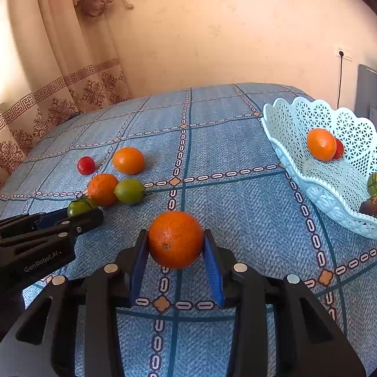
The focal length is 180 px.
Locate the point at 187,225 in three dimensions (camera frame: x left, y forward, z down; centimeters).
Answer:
(0.1, 10.8, 2.3)

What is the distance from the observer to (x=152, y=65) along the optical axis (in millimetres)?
902

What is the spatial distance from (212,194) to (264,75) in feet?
3.545

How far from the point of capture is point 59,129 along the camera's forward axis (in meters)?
0.454

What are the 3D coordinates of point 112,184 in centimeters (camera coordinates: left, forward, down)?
(8.2, 17.9, -0.4)

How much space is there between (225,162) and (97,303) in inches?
7.44

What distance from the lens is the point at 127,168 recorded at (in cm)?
20.8

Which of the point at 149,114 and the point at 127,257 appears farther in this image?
the point at 149,114

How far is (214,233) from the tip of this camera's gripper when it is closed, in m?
0.038

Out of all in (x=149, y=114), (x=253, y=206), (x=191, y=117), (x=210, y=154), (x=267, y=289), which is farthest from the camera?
(x=149, y=114)

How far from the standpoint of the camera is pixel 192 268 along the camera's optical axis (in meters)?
0.129

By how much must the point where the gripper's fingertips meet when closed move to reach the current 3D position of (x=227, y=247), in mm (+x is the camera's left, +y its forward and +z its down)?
(-42, 8, 9)

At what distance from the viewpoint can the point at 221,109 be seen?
1.016ft

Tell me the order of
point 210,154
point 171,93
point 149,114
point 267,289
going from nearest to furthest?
point 267,289 < point 210,154 < point 149,114 < point 171,93

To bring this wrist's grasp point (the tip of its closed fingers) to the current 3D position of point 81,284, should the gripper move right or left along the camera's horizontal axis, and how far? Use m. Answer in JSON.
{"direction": "left", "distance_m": 0.039}

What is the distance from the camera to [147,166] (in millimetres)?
227

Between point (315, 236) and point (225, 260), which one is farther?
point (315, 236)

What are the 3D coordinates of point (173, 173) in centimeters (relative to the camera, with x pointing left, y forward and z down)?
(1.8, 21.0, -1.8)

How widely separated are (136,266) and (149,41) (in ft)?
3.855

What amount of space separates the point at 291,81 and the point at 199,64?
1.968 ft

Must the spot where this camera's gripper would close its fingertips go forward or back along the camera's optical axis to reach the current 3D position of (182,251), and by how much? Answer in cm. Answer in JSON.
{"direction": "back", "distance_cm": 2.7}

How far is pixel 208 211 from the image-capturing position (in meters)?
0.165

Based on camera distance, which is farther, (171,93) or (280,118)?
(171,93)

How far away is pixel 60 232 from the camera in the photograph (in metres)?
0.103

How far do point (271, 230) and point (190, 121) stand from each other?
9.10 inches

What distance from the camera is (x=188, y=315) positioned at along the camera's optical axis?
0.103 metres

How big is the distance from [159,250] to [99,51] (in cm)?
119.8
